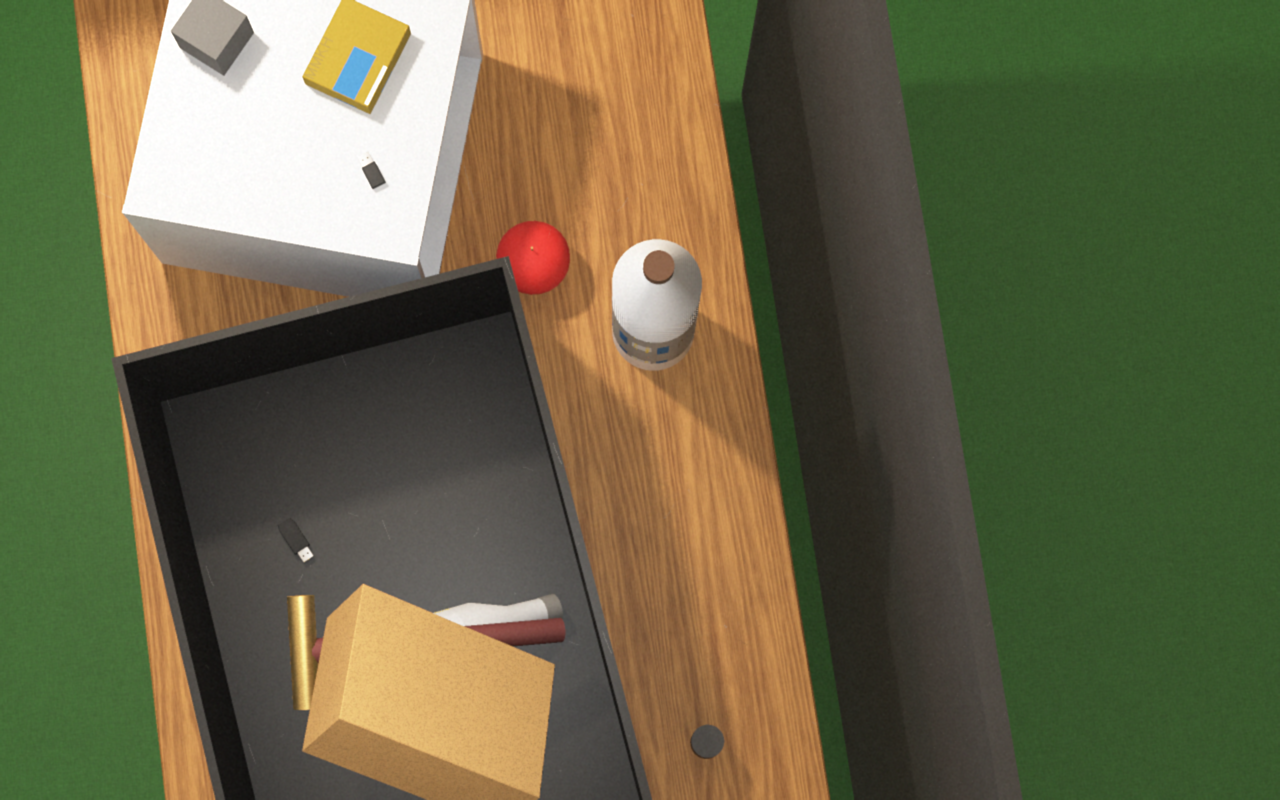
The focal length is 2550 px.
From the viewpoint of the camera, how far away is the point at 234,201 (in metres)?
2.509

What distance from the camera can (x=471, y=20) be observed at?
2629 mm

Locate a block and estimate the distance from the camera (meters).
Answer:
[212,33], 2.482 meters

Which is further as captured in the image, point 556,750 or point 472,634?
point 556,750

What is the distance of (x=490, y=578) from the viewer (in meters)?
2.669

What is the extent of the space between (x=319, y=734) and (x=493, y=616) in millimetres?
301

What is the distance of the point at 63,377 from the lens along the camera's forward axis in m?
3.591

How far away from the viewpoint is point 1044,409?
3.599 metres

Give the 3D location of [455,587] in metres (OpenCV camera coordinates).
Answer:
(-0.193, 0.196, 2.667)

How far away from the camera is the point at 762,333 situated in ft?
11.855

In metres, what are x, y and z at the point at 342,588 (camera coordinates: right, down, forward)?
(-0.311, 0.197, 2.666)

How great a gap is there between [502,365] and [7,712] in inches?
46.41

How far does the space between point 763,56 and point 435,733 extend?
124.0 centimetres

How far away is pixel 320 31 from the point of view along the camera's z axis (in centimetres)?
254.0

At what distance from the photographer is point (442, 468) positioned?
2688 millimetres

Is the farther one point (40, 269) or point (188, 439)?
point (40, 269)

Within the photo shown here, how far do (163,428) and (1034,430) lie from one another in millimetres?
1406

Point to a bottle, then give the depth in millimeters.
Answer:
[655, 304], 2455 millimeters
